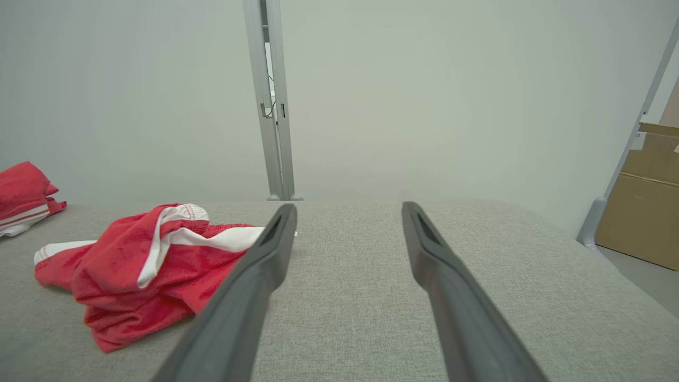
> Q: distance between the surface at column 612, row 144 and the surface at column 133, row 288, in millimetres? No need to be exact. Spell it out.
One thousand eighty-seven millimetres
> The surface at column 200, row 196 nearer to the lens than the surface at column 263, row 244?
No
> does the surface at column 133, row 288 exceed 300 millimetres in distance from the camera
No
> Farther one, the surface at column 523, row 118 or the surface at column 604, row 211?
The surface at column 604, row 211
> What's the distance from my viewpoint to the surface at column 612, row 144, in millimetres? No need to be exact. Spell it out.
Seven hundred thirteen millimetres
